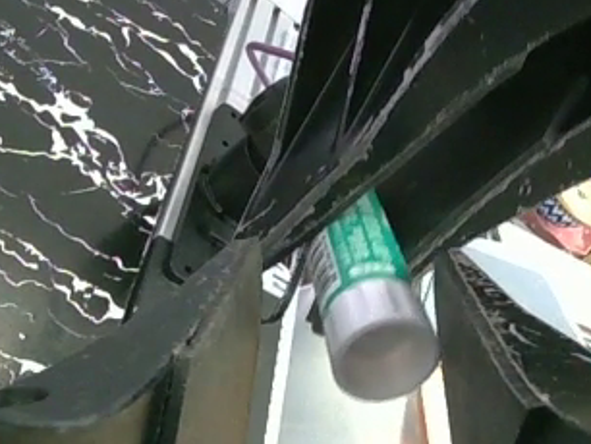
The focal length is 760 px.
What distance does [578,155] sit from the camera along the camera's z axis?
151 millimetres

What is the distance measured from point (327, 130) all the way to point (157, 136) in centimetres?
46.0

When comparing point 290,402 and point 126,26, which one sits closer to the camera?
point 290,402

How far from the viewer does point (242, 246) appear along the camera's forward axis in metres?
0.14

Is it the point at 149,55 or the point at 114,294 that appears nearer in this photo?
the point at 114,294

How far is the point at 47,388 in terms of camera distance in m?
0.08

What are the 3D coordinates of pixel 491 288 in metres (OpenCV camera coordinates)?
(0.030, 0.010, 0.114)

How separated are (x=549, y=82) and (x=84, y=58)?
0.51 meters

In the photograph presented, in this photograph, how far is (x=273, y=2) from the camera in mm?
842

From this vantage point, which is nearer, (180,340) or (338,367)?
(180,340)

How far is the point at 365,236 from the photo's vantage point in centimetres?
15.2

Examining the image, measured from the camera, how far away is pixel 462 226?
0.530 feet

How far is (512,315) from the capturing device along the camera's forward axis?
103 millimetres

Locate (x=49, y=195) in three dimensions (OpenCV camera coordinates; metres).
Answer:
(-0.164, -0.018, 0.519)

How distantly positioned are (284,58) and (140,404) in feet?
2.45

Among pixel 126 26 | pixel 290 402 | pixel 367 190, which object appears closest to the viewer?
pixel 367 190

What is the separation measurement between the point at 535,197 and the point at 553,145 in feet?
0.04

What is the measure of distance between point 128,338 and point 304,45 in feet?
0.34

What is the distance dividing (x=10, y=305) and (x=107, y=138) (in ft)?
0.53

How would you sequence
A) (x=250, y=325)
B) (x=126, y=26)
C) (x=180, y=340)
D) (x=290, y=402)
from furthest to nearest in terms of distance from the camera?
1. (x=126, y=26)
2. (x=290, y=402)
3. (x=250, y=325)
4. (x=180, y=340)

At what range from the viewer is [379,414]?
0.62 metres

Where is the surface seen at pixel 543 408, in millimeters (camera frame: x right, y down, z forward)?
(23, 18, 71)

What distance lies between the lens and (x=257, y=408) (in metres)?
0.55
